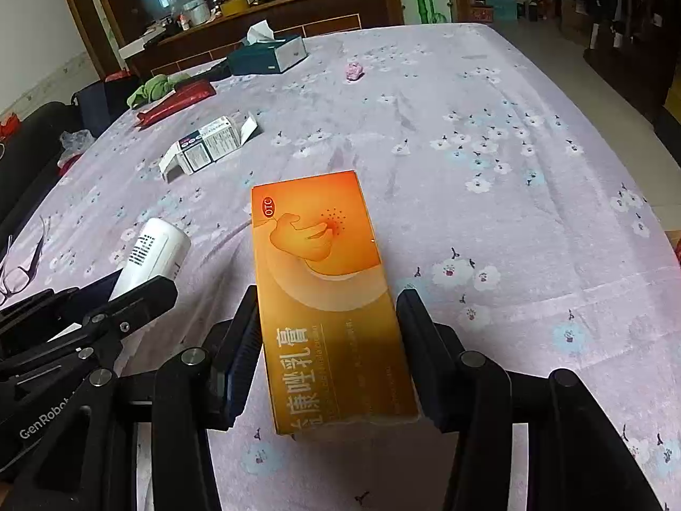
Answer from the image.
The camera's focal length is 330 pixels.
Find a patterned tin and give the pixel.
not in the image
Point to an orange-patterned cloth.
orange-patterned cloth not visible
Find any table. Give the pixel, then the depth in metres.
(522, 173), 0.247 metres
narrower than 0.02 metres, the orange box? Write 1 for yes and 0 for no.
0
